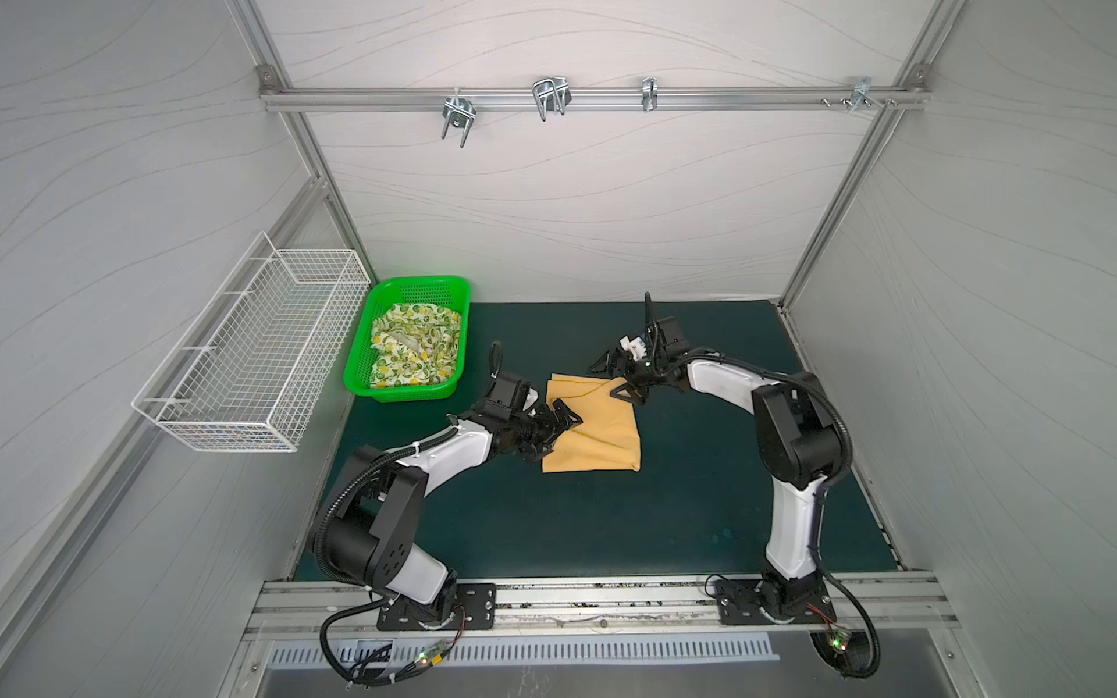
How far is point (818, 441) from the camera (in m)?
0.553
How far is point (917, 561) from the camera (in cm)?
84.0
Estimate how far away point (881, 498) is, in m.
0.930
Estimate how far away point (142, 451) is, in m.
0.532
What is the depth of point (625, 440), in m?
0.938
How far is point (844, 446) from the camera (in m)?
0.559
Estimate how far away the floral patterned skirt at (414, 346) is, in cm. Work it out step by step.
True size ~ 22.4 cm
Edges: (369, 346), (459, 346)
Size in the image = 459 - 369 = 90 px
Focal length ~ 430 px
Depth = focal length * true size / size in the image = 430 * 22.4 / 90 = 107.0 cm
